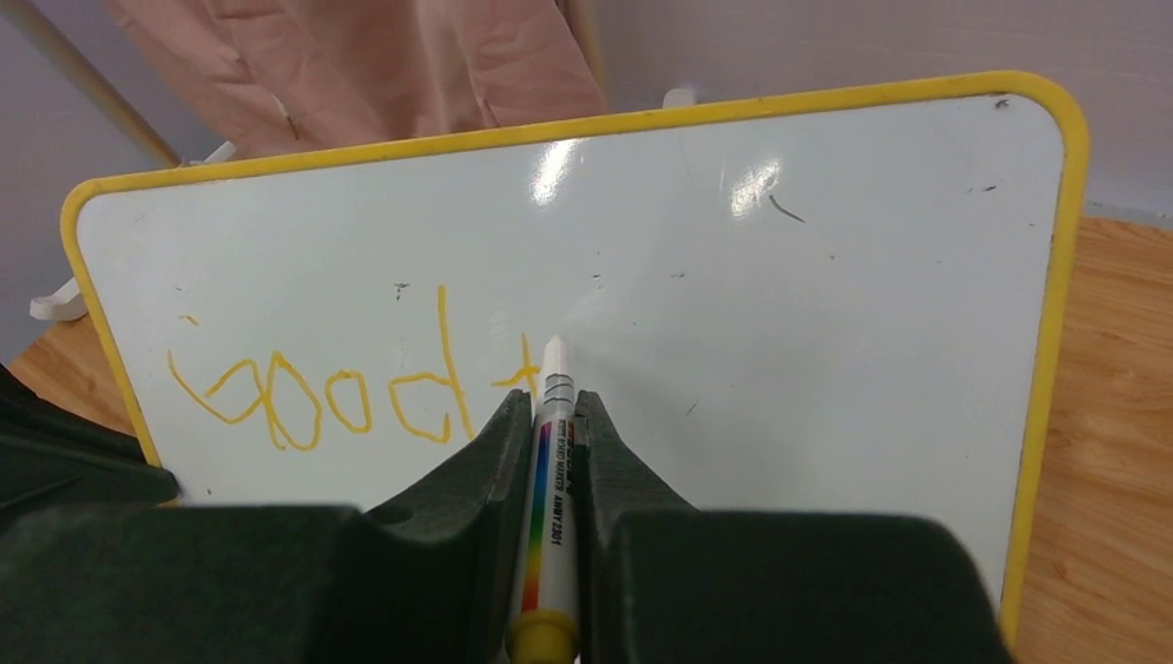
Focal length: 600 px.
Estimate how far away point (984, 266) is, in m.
0.174
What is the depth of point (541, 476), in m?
0.108
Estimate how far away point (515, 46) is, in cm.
22.2
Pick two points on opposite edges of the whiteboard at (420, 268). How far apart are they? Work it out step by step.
True size ~ 34.1 cm
Edges: (63, 227), (1055, 342)
Size in the image = sqrt((1055 - 63)**2 + (342 - 227)**2) = 999 px
